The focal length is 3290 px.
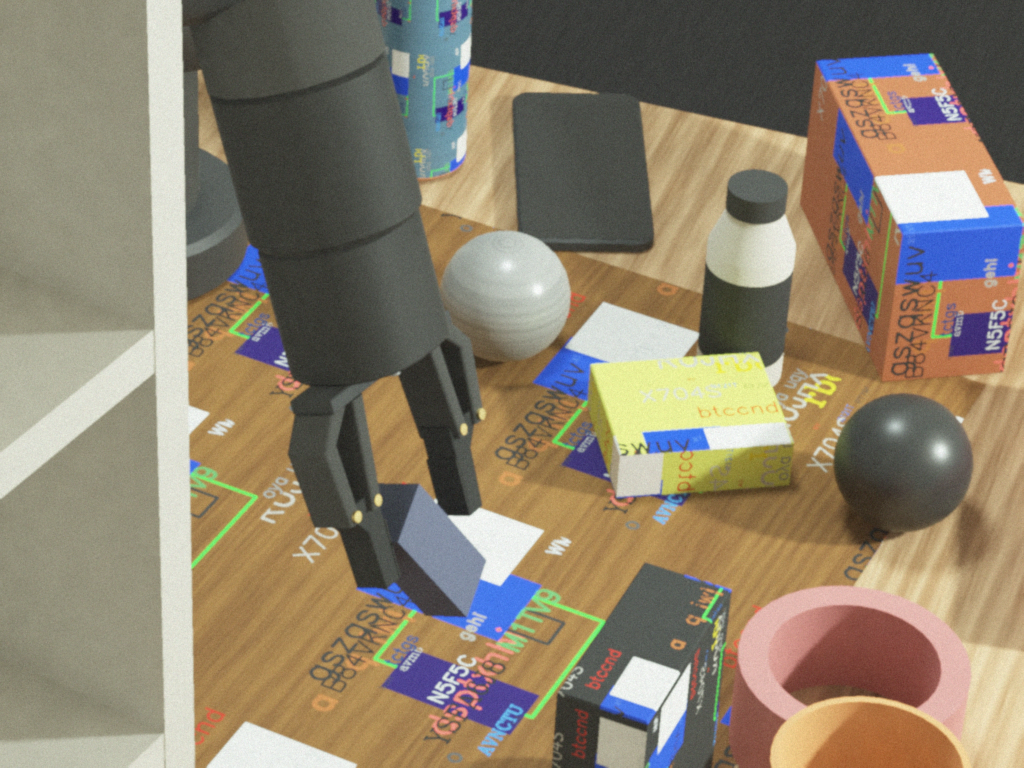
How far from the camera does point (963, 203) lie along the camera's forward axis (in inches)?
65.05

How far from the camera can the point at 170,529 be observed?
3.672 feet

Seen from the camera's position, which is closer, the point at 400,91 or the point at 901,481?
the point at 901,481

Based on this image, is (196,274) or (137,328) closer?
(137,328)

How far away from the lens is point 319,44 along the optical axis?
1226mm

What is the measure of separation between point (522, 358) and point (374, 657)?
0.228 meters

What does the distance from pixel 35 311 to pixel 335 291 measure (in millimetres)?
210

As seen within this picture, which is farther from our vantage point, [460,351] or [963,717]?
[963,717]

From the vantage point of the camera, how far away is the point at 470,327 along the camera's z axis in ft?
5.409

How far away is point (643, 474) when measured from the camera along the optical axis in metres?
1.591

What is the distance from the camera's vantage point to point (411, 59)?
176.3 centimetres

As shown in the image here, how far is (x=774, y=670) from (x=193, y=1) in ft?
1.450

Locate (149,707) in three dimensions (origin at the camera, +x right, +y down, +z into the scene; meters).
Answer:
(-0.128, 0.115, 1.166)

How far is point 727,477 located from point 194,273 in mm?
305

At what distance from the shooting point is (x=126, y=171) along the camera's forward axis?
103.3 centimetres

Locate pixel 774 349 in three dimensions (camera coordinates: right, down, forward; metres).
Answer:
(0.132, -0.017, 1.661)

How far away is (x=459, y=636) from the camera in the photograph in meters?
1.512
